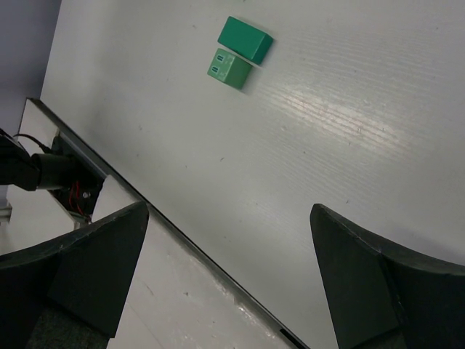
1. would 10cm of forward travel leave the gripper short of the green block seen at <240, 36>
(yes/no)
yes
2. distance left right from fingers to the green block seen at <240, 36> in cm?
0.5cm to the right
